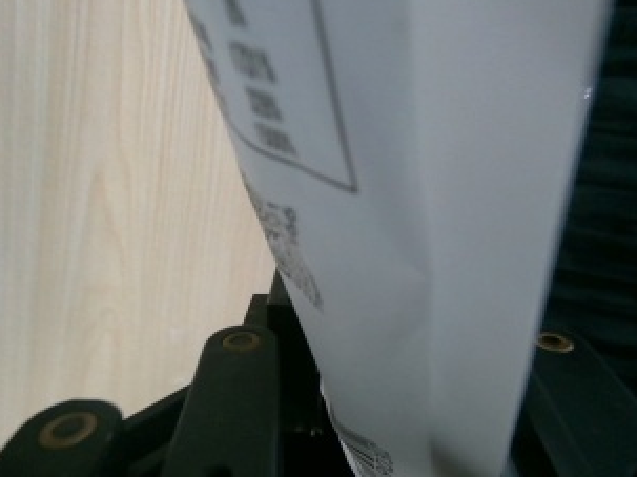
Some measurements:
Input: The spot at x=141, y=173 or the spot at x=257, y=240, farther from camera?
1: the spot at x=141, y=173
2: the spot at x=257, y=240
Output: 2
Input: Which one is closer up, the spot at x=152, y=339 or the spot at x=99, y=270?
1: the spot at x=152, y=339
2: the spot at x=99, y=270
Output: 2
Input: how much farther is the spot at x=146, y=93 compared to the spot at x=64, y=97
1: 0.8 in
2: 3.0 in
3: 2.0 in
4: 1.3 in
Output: 3
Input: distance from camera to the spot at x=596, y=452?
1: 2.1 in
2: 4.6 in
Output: 1
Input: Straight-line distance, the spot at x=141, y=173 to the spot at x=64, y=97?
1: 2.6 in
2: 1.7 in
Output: 1
